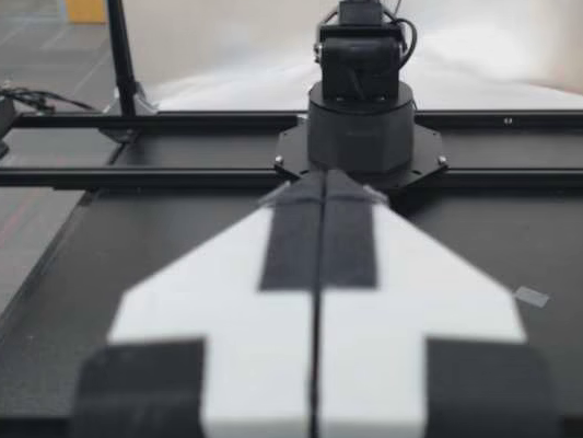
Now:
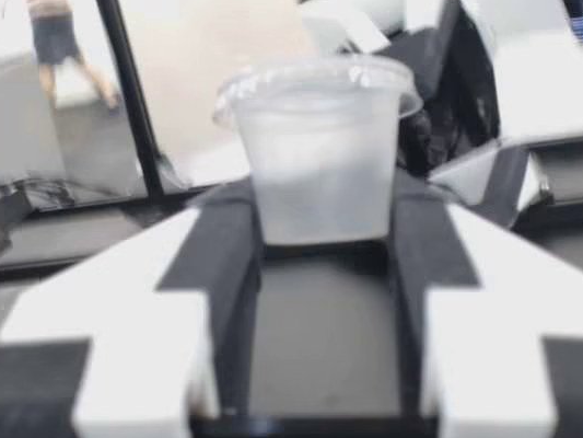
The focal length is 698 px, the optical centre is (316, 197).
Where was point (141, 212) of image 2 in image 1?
[116, 130]
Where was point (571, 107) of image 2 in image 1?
[474, 82]
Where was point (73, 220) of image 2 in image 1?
[54, 128]
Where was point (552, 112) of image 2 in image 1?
[459, 84]
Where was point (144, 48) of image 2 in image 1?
out of view
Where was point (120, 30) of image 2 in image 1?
out of view
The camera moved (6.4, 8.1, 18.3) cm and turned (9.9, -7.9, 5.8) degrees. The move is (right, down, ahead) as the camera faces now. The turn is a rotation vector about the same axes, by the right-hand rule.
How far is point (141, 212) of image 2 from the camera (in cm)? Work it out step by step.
Same point in image 1: (116, 130)
Lens distortion: small
Corrected for the turn = (116, 130) rotated by (-9.9, 7.9, -5.8) degrees = (217, 266)
Disparity in x = 217 − 141 = 76 px
Pixels from centre = 217 − 316 = -99 px
Depth = (focal length × move right − pixels from centre × move ahead) / disparity = (698 × 6.4 − (-99) × 18.3) / 76 = (4467.2 − (-1811.7)) / 76 = 6278.9 / 76 = 82.6 cm
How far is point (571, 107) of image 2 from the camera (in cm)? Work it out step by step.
Same point in image 1: (474, 82)
Lens distortion: small
Corrected for the turn = (474, 82) rotated by (-9.9, 7.9, -5.8) degrees = (569, 181)
Disparity in y = 181 − 107 = 74 px
Pixels from centre = 181 − 197 = -16 px
Depth = (focal length × move down − pixels from centre × move ahead) / disparity = (698 × 8.1 − (-16) × 18.3) / 74 = (5653.8 − (-292.8)) / 74 = 5946.6 / 74 = 80.4 cm
